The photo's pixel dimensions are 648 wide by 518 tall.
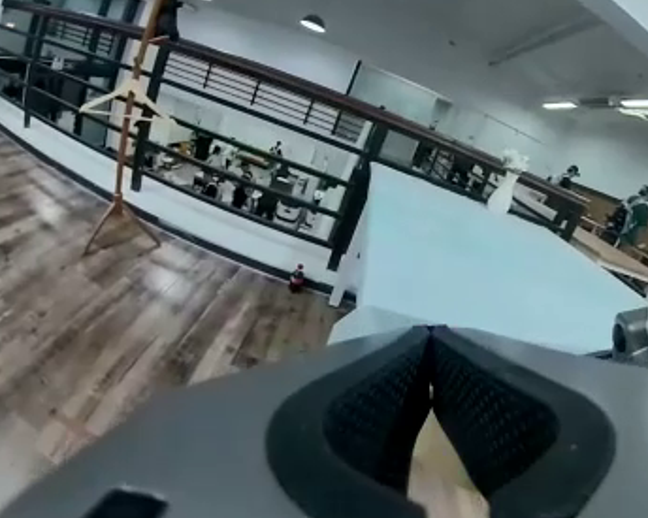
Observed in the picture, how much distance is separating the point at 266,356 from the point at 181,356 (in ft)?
1.000

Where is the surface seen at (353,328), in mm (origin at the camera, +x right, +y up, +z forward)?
(32, -83, 350)

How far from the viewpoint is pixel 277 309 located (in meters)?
1.401

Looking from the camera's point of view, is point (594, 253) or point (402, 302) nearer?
point (402, 302)

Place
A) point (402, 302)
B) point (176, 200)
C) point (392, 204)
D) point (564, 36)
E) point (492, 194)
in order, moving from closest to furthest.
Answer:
point (402, 302)
point (392, 204)
point (492, 194)
point (176, 200)
point (564, 36)

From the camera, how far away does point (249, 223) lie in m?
1.690

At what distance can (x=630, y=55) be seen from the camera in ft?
5.479

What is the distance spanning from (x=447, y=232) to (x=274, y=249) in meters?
1.130

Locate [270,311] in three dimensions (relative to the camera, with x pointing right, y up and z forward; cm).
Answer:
(-24.4, -23.8, 137.5)

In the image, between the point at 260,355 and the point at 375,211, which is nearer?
the point at 375,211

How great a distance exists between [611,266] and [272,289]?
1933 millimetres

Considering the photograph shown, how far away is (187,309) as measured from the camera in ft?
4.060

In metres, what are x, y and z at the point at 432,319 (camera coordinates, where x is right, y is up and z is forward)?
(0.130, -0.080, 0.346)

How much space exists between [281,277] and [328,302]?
279 millimetres

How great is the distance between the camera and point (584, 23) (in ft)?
5.808

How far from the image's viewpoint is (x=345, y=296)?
1.512 meters

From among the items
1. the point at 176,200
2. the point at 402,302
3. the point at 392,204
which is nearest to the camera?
the point at 402,302

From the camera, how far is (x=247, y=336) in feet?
4.010

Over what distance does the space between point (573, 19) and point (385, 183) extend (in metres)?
4.183

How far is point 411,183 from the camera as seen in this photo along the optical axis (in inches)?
42.01

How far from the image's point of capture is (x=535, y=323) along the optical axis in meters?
0.382

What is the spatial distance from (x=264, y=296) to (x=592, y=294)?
1.320 metres

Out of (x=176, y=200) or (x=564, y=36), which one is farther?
(x=564, y=36)
